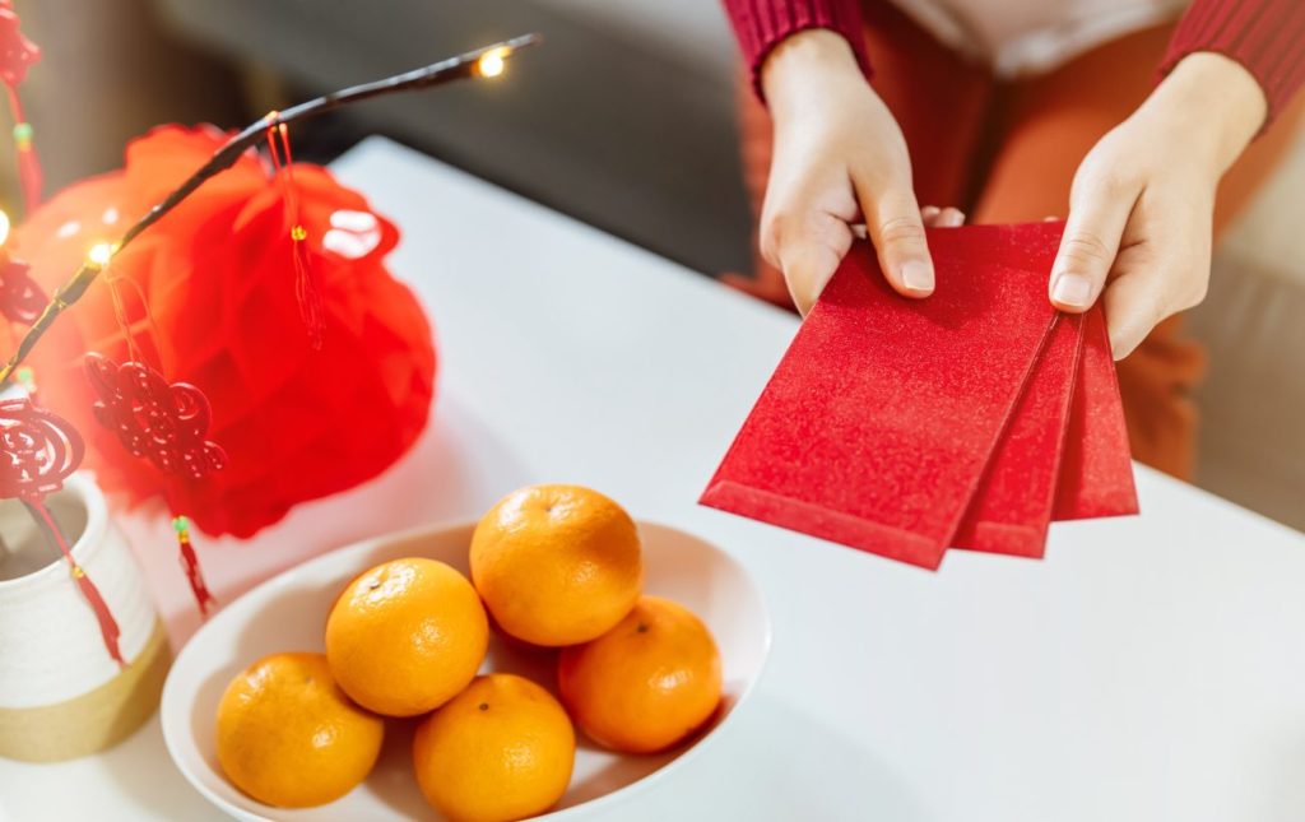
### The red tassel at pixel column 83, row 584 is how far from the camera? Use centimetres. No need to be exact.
68 centimetres

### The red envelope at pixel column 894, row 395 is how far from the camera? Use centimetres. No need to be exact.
63 centimetres

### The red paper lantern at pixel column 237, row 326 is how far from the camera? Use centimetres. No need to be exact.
75 centimetres

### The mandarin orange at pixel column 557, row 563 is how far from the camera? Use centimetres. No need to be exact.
69 centimetres

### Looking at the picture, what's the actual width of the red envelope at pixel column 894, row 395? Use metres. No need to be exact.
0.08 metres

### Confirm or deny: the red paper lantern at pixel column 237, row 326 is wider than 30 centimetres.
No

